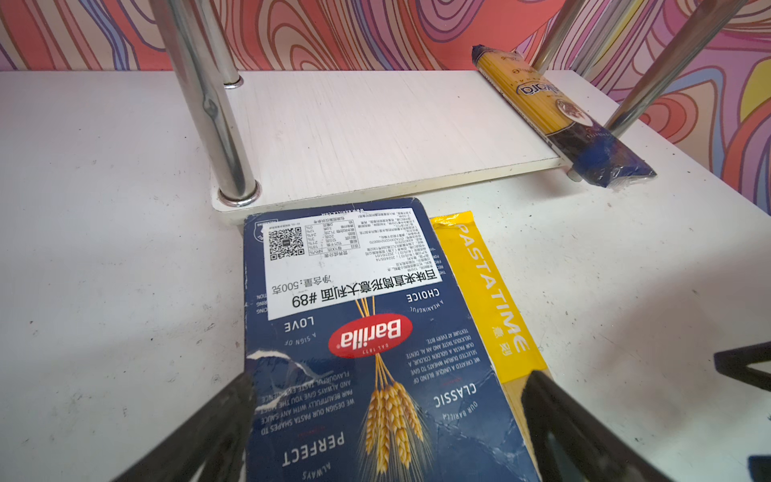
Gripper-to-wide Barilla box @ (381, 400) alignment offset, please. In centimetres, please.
0.3 cm to the left, 5.0 cm down
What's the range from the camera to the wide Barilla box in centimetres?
14.4 cm
